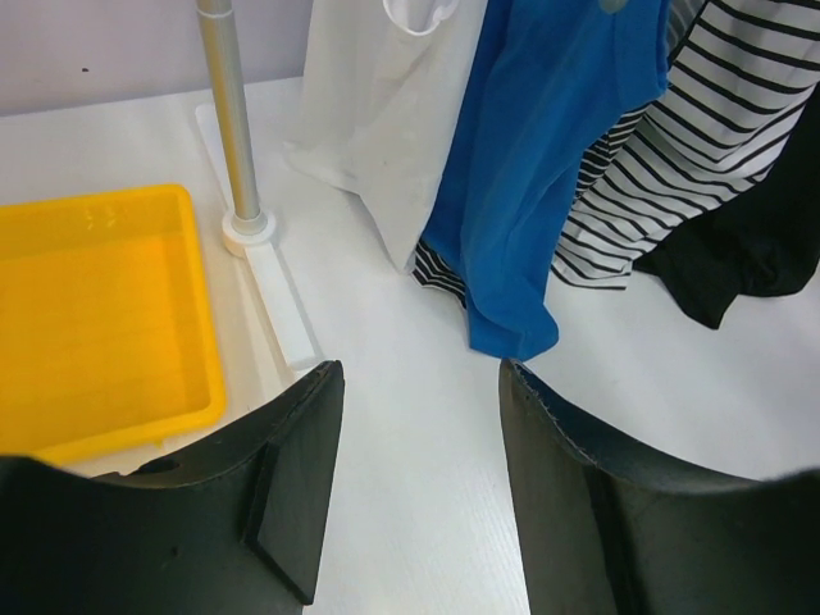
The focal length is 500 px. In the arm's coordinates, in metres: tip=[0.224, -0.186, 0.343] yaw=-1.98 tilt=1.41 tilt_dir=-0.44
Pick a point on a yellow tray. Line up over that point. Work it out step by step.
Yellow tray: at (109, 359)
Where the gripper would land: (355, 523)
Error right in the image ~ -0.236 m
Error up in the image ~ 0.133 m
Image right, in the arm's axes = (cos(yaw), sin(yaw)) = (cos(-1.98), sin(-1.98)) = (-0.398, -0.917)
Image up, in the arm's axes = (-sin(yaw), cos(yaw)) = (0.917, -0.398)
Move = error right * image right + error up * image up = -0.236 * (-0.398, -0.917) + 0.133 * (0.917, -0.398) = (0.216, 0.163) m
Goal = tip + move = (0.224, -0.186) + (0.216, 0.163) = (0.440, -0.023) m
Distance to move = sqrt(0.216**2 + 0.163**2) = 0.271 m
Lined up before moving (within 0.02 m)? 0.271 >= 0.02, so no
